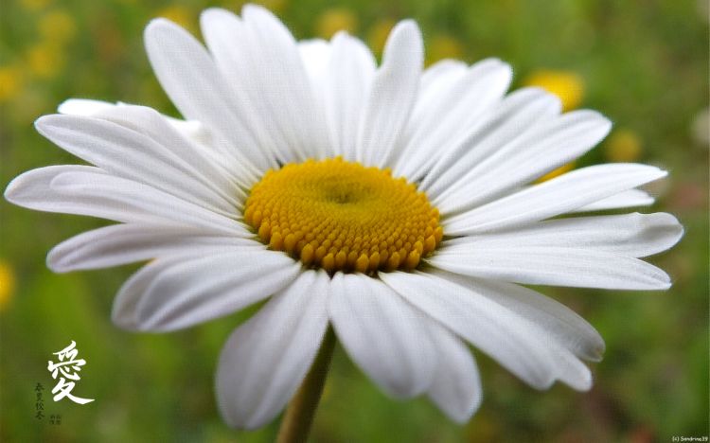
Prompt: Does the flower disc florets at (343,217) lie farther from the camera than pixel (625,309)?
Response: No

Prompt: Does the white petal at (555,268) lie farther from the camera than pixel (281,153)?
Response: No

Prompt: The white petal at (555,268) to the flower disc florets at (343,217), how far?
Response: 18 mm

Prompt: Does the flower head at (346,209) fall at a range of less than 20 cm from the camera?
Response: Yes

